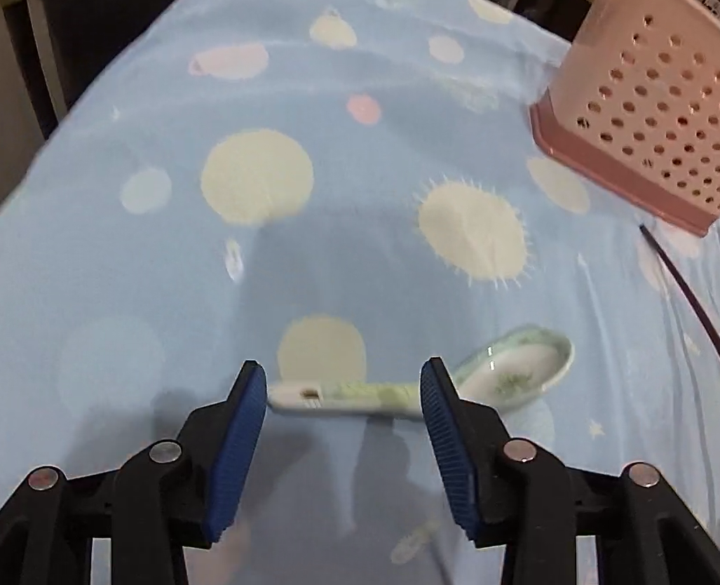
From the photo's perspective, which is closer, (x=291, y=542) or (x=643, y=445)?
(x=291, y=542)

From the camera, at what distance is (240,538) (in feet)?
0.40

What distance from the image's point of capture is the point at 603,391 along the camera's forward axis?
0.605 ft

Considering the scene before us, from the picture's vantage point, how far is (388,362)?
166mm

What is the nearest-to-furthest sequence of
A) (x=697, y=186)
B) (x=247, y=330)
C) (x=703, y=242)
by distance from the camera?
(x=247, y=330) → (x=697, y=186) → (x=703, y=242)

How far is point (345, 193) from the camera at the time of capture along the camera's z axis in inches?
7.75

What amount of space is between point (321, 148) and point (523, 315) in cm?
12.6

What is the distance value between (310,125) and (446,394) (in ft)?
0.52

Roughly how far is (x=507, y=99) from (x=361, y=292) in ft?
0.66

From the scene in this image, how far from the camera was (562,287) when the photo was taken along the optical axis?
207mm

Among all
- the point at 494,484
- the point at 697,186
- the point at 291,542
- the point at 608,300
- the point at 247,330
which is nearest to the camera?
the point at 494,484

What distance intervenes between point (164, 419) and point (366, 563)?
0.09m

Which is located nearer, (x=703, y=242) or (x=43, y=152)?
(x=43, y=152)

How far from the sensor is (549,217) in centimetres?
22.9

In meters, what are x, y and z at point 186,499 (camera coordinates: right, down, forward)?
(-0.032, 0.039, 0.069)

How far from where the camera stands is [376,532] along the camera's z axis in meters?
0.14

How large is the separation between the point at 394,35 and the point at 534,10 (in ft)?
2.09

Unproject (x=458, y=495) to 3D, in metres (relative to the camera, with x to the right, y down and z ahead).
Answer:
(0.020, 0.042, 0.081)

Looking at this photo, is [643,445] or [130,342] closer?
[130,342]

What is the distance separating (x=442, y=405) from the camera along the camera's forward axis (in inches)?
3.99

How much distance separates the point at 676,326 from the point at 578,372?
0.10 metres

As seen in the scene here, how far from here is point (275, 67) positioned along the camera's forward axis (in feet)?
0.73

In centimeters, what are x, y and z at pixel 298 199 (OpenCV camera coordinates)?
(-2.7, -4.1, 18.8)
